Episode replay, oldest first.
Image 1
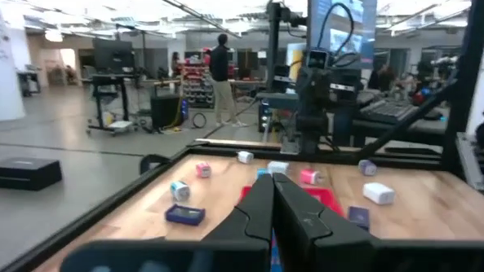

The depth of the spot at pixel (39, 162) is 2.54 metres.
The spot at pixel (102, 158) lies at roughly 3.13 metres from the camera.
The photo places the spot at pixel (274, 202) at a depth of 0.08 metres.
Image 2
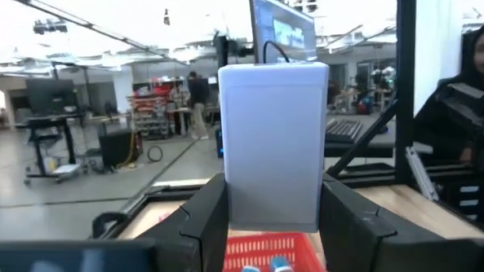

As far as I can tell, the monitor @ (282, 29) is 1.20 metres from the camera.
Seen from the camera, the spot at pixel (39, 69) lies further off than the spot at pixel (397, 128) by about 3.81 metres.
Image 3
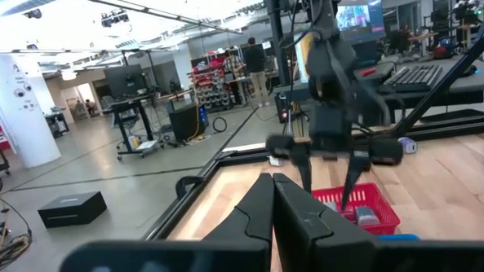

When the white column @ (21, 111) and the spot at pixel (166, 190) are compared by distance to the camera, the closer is the spot at pixel (166, 190).
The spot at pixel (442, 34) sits 4.24 metres from the camera.
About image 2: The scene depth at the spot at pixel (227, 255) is 0.43 metres.
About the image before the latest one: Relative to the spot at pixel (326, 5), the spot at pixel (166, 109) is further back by 0.72 metres.
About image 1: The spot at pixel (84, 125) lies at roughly 4.58 metres from the camera.
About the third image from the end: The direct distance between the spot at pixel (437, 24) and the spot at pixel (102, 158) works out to 5.44 metres.
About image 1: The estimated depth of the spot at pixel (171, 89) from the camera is 5.12 metres.
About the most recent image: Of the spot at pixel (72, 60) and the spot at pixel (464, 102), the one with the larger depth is the spot at pixel (72, 60).
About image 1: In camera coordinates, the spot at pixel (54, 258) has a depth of 0.37 metres.
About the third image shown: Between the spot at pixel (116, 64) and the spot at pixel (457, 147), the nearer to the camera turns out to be the spot at pixel (457, 147).
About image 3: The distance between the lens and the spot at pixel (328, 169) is 0.63 metres.
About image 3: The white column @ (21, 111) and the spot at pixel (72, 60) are 1.33 metres apart.
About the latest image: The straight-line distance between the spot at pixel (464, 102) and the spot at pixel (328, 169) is 0.57 metres.
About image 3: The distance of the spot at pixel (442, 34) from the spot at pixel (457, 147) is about 4.91 metres.
